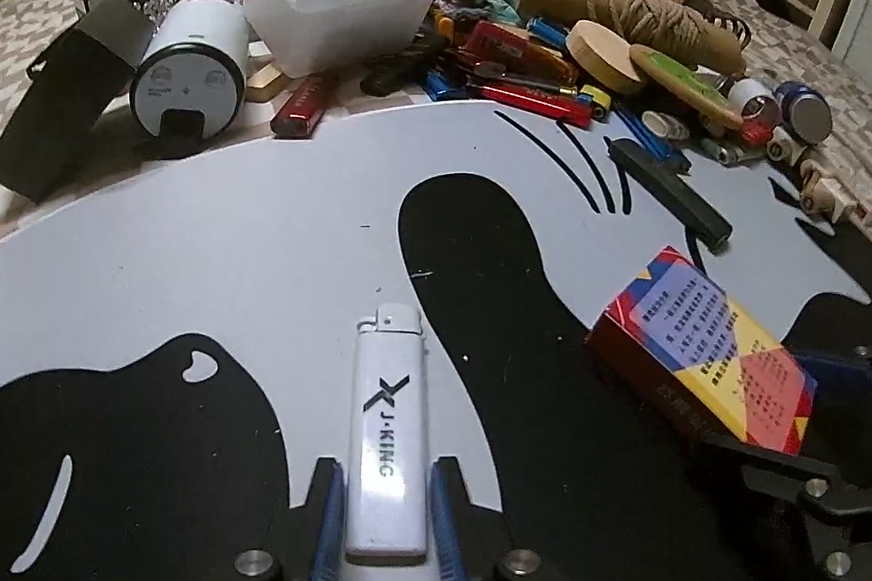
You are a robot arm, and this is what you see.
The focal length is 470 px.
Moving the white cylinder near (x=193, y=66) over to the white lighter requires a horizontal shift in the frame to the right.
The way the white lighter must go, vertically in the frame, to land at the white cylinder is up.
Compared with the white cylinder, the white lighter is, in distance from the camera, closer.
